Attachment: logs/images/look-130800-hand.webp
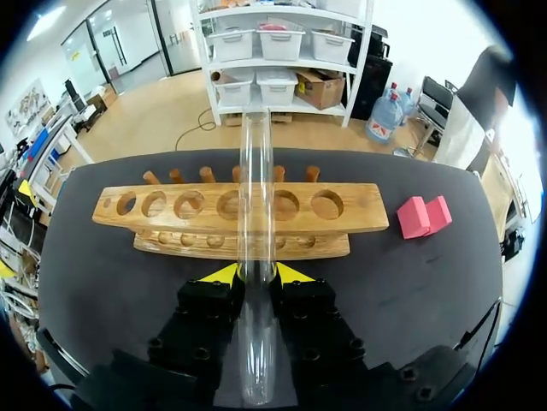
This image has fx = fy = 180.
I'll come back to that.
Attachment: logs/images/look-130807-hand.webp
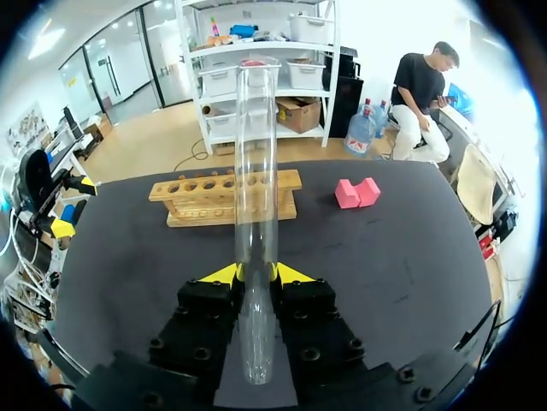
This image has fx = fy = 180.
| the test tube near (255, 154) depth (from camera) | 0.102 metres |
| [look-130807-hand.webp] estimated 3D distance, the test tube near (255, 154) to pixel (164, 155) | 2.034 metres |
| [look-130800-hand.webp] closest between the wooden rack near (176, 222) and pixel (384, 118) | the wooden rack near (176, 222) |
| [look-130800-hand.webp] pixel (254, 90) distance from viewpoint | 1.303 metres |
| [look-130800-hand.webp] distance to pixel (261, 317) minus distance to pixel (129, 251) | -0.094 metres |
